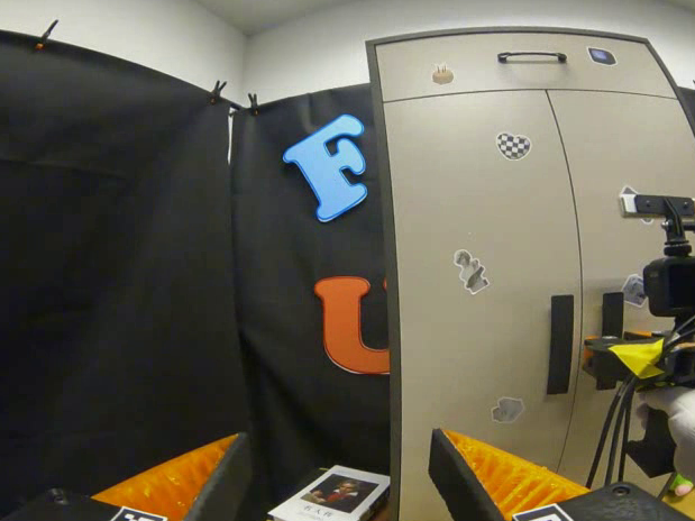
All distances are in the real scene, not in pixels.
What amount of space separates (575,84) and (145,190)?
0.92 m

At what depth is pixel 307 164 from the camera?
1022mm

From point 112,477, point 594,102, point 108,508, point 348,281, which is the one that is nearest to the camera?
point 108,508

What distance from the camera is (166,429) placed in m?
0.71

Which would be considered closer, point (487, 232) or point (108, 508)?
point (108, 508)

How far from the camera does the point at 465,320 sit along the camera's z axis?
0.45m

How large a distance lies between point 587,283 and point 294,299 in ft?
2.50

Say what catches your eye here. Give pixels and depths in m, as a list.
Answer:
- handle [532,56]: 0.434 m
- beige double-door shoe cabinet [485,209]: 0.452 m

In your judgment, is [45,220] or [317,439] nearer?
[45,220]

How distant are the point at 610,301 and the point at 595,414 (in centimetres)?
18.9

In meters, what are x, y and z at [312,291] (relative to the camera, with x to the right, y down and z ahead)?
(-0.097, 0.098, 0.997)

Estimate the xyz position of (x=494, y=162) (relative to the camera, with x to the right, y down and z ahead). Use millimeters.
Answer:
(202, -157, 451)

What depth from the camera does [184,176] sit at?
873 mm

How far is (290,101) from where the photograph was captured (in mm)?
1067

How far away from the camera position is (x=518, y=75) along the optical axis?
1.453ft

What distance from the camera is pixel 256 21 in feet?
4.92

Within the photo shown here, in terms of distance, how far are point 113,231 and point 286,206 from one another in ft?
1.64

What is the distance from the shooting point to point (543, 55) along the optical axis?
16.80 inches
